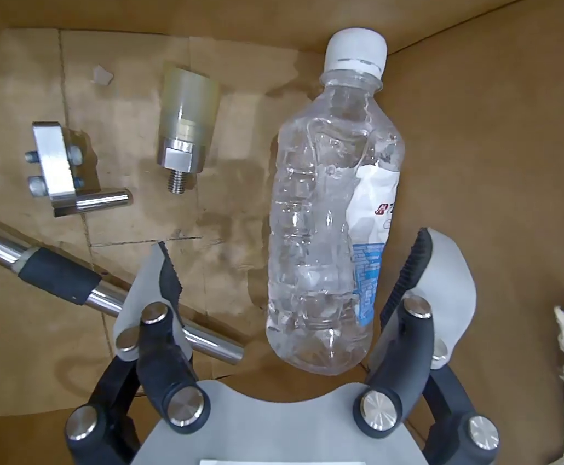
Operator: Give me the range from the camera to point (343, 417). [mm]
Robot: Somewhere near 62 mm.
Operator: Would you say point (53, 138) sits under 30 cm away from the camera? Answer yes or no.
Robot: yes
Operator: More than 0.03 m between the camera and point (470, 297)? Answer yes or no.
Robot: yes
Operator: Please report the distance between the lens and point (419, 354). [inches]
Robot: It's about 2.6 in away.
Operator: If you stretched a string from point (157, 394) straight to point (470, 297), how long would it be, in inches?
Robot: It comes to 3.5 in.
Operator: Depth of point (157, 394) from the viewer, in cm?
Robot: Somewhere near 6.5 cm.
